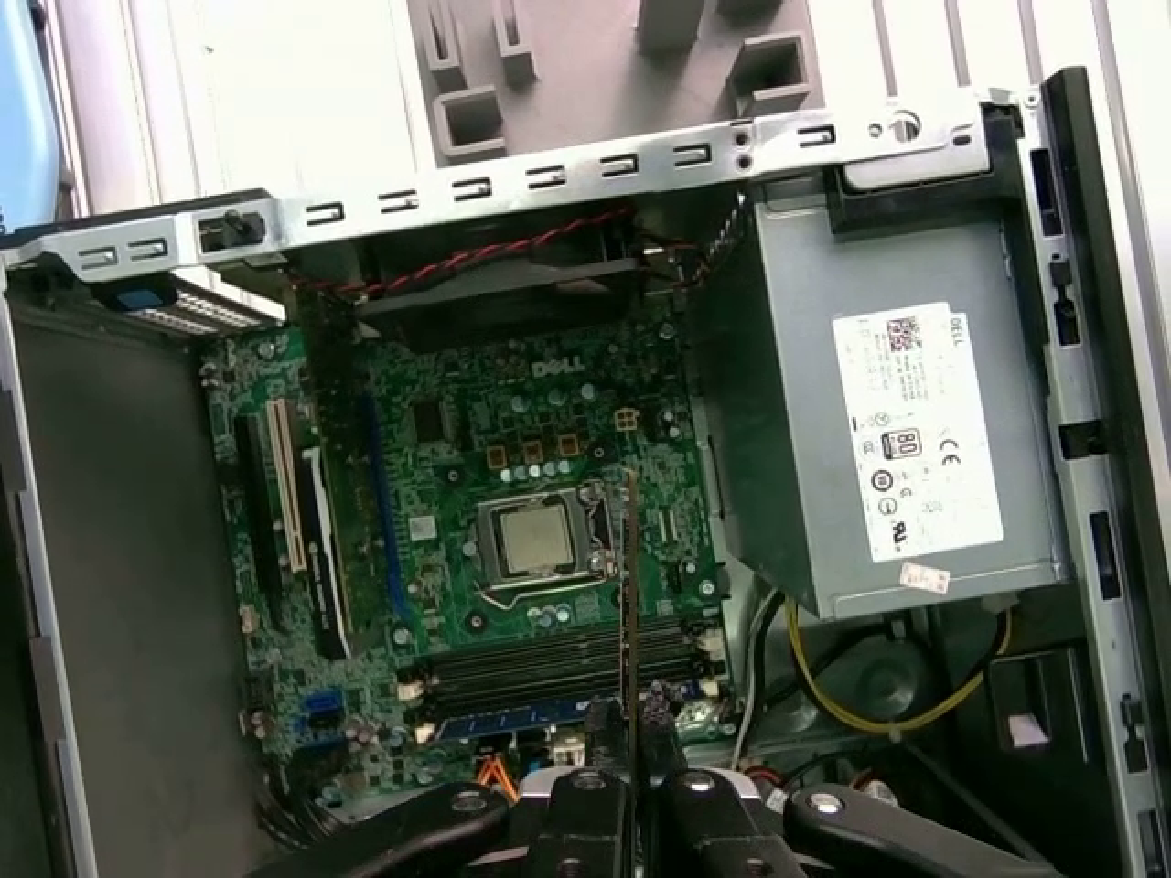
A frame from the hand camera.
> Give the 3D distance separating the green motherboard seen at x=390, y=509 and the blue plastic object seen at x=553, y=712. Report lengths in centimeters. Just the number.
12.9
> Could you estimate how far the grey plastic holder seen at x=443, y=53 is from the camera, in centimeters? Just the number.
36.4
